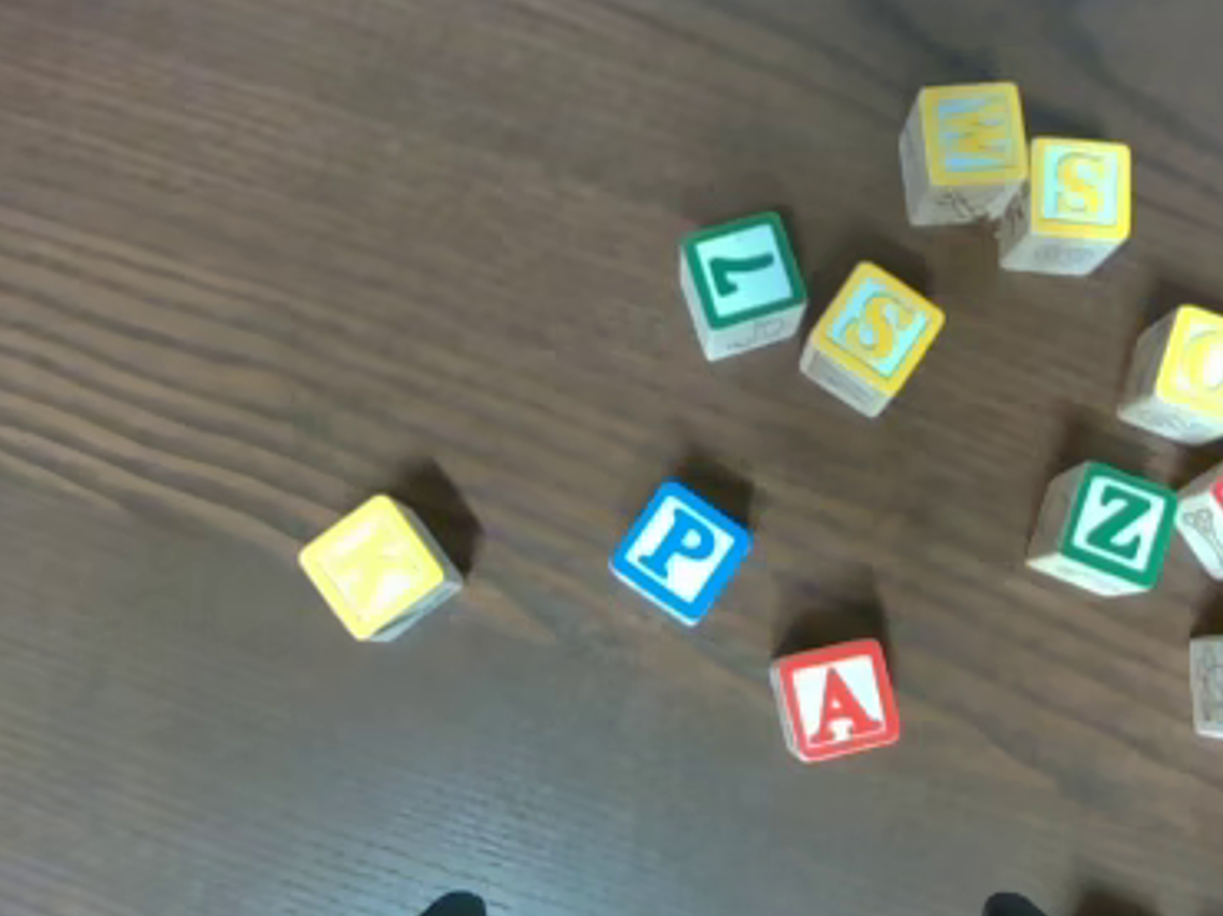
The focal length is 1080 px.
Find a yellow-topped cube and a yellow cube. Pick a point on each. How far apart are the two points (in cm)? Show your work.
Yellow-topped cube: pixel (960, 147), depth: about 31.6 cm
Yellow cube: pixel (378, 570), depth: about 29.8 cm
Difference in the image plane: about 20.7 cm
Depth difference = 31.6 - 29.8 = 1.8 cm
Total distance = sqrt(difference in the image plane^2 + depth difference^2) = sqrt(20.7^2 + 1.8^2) = 20.8 cm
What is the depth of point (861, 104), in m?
0.347
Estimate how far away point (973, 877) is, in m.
0.328
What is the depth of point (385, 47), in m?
0.342
